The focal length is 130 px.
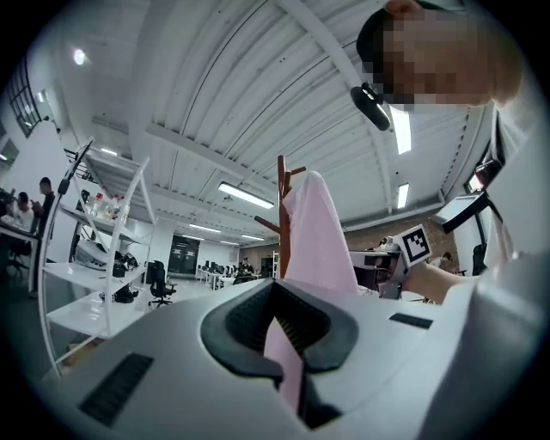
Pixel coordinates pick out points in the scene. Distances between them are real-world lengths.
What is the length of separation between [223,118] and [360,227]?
4.592 metres

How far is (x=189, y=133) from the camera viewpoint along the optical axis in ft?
4.522

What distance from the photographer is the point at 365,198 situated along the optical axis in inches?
118.09

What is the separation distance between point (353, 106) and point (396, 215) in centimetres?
364.8

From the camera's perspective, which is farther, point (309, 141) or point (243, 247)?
point (243, 247)

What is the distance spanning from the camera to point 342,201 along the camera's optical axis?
3180 mm

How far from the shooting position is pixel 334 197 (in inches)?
117.67

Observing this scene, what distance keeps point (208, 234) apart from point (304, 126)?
5.017 metres

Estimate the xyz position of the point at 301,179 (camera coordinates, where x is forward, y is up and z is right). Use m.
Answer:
(2.427, 0.766, 0.505)

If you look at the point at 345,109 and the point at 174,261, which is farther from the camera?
the point at 174,261

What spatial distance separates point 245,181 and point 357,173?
2.090 m

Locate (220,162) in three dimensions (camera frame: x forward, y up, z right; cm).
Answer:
(177.1, 83.6, -81.6)

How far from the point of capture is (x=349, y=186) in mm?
2556

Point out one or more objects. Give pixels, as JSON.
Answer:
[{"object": "pole", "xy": [281, 215]}, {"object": "garment", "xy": [317, 232]}]

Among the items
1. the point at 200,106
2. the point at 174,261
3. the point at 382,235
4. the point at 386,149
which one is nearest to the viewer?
the point at 200,106

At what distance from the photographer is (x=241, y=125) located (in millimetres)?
1373

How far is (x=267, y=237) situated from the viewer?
4.848 meters

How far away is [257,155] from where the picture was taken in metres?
1.859
